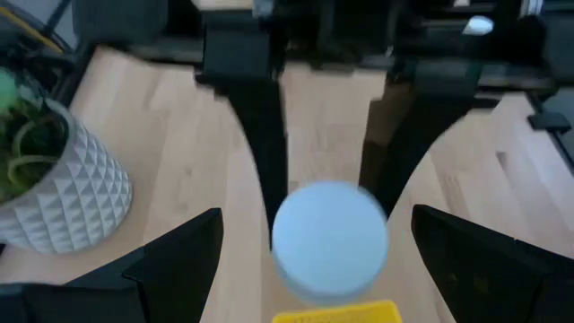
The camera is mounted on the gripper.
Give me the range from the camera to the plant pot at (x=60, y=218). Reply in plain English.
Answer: From the viewpoint of this photo, the plant pot at (x=60, y=218) is 27.2 cm away.
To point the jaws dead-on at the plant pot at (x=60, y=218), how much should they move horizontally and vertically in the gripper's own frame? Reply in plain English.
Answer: To face the plant pot at (x=60, y=218) head-on, the hand should translate 22.7 cm left and 8.5 cm down.
